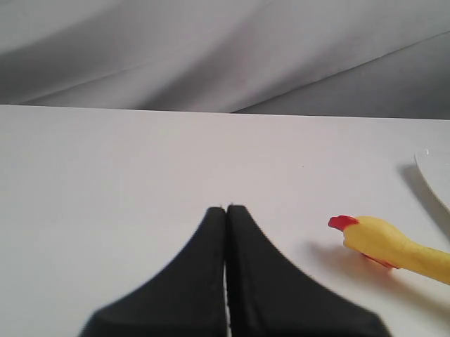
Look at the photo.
how far do I still have to push forward to be even with the plate at <434, 175>
Roughly is fine.
Answer:
31cm
Which way should the end effector shift to line up with the plate at <434, 175>, left or right?
Answer:
right
